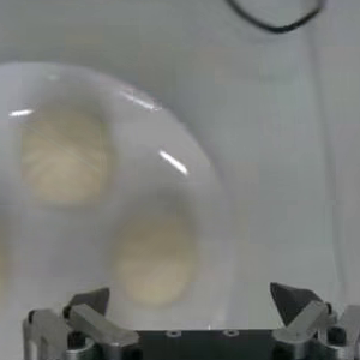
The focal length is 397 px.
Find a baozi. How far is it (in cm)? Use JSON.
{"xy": [65, 155], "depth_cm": 33.8}
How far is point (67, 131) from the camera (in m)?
0.338
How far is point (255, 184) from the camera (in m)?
0.422
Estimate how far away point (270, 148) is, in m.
0.436
